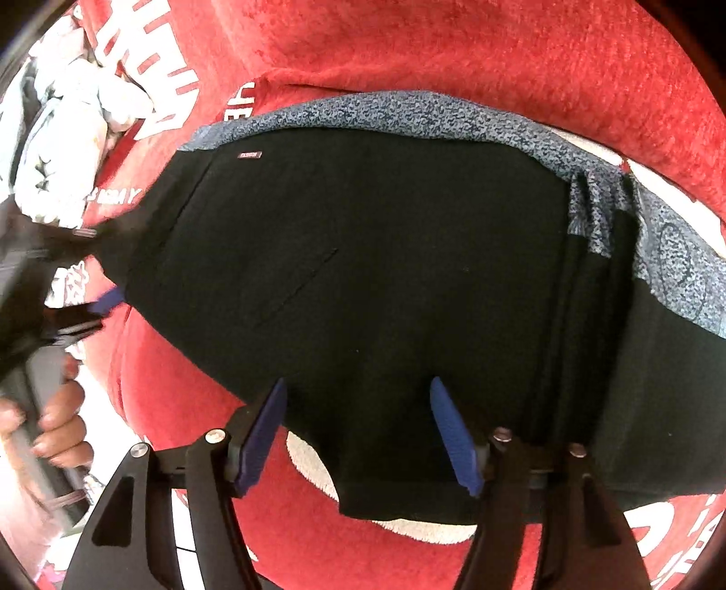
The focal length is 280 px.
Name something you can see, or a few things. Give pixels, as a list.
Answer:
- red cloth [453,46]
- blue-grey speckled waistband [408,113]

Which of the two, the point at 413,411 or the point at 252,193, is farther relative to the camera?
the point at 252,193

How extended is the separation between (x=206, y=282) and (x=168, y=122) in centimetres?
38.3

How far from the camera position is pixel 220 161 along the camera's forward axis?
0.17 metres

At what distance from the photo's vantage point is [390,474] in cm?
10.3

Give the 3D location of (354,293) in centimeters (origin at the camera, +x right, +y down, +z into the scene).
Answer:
(-0.1, -0.7, 12.3)

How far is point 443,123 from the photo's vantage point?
127 millimetres

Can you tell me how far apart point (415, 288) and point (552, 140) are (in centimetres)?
12.2

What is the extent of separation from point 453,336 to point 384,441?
5.2cm

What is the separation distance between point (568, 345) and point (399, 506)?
101 millimetres

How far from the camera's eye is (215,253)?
14.5cm

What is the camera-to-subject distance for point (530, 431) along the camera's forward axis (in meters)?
0.09

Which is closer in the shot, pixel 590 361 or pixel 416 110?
pixel 590 361

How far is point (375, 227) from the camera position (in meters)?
0.13

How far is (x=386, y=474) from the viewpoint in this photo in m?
0.10

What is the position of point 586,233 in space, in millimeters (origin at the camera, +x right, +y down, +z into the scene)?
(114, -38, 100)

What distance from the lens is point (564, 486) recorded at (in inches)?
1.88
